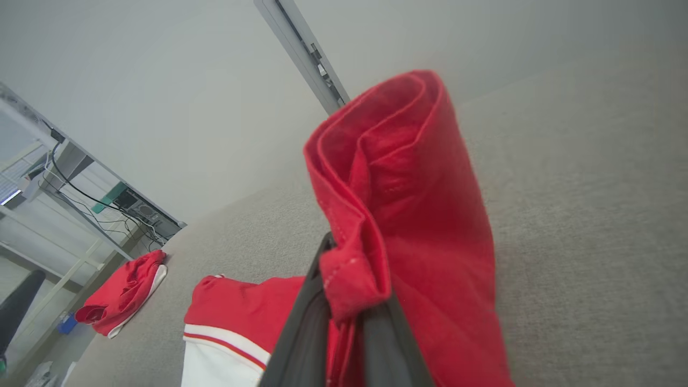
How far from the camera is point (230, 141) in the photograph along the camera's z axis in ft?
2.616

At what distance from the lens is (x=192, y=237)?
53.6 centimetres

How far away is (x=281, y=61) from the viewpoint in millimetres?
601

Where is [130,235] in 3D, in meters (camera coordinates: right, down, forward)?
(-1.439, 0.142, 1.766)

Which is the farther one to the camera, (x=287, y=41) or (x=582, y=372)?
(x=287, y=41)

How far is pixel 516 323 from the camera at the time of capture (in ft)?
0.451

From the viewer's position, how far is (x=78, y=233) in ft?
6.389

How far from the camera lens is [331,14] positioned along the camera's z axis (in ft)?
1.711

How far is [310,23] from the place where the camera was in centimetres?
54.3

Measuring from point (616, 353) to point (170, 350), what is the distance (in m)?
0.386

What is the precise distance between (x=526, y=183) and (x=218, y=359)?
0.932 feet

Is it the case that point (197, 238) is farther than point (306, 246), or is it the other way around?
point (197, 238)

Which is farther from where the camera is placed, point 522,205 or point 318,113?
point 318,113

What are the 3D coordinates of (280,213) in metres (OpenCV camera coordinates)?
(-0.089, -0.002, 0.373)

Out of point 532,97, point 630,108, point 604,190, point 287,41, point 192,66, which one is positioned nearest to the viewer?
point 604,190

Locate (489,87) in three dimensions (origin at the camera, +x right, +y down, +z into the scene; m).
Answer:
(0.305, -0.267, 0.550)

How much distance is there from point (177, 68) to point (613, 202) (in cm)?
85.5

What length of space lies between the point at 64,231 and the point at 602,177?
2.819 meters

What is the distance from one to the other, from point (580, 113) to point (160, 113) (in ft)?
3.113

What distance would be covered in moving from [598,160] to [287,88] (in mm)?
624

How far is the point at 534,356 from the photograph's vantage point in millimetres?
124

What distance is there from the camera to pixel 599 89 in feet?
0.735

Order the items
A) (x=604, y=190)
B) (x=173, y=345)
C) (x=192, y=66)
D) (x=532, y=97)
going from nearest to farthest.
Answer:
(x=604, y=190) < (x=532, y=97) < (x=173, y=345) < (x=192, y=66)
